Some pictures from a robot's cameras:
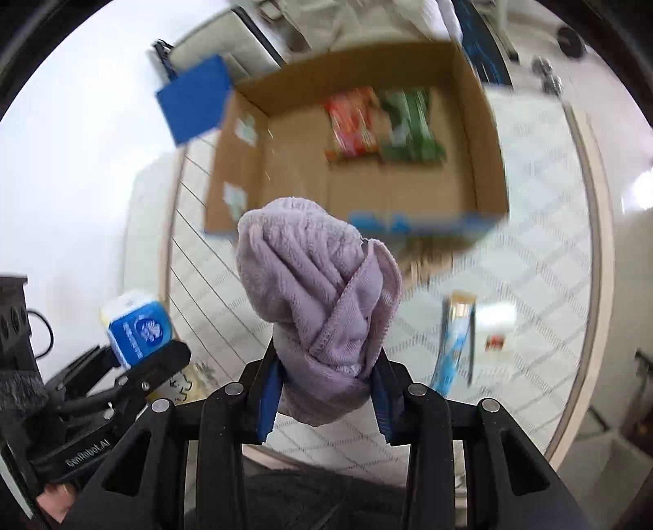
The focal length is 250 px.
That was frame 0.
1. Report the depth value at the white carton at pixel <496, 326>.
Around 0.260m
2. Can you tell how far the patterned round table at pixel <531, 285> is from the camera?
Around 0.241m
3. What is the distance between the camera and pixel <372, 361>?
Around 0.096m
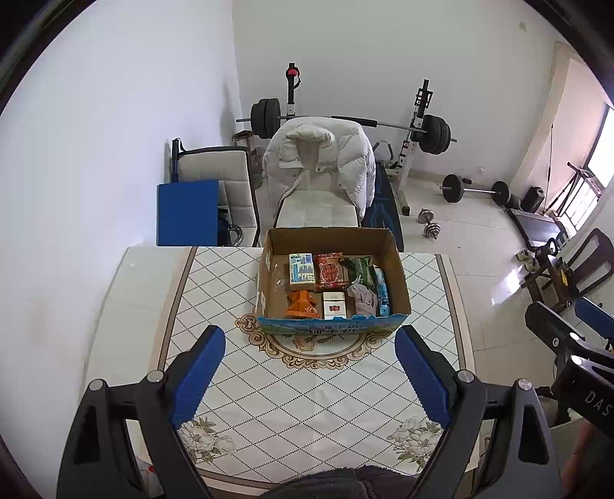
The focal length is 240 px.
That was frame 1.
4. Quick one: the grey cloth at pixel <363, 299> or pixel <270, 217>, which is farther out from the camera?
Pixel <270, 217>
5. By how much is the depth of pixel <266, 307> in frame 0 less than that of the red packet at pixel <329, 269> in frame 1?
0.543m
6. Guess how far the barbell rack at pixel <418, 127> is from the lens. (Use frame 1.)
Around 1.462m
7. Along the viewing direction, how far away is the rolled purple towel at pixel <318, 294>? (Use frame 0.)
Around 0.087m
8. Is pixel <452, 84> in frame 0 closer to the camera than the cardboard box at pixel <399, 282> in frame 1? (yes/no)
Yes
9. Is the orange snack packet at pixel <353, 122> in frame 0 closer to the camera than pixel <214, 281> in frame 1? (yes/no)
Yes
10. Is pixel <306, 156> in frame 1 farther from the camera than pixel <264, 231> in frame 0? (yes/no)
Yes
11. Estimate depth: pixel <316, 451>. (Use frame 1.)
Around 0.392m
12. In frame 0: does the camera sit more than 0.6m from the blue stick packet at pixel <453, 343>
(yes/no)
No
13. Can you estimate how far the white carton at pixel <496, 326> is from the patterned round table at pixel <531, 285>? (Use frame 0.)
Around 0.072m
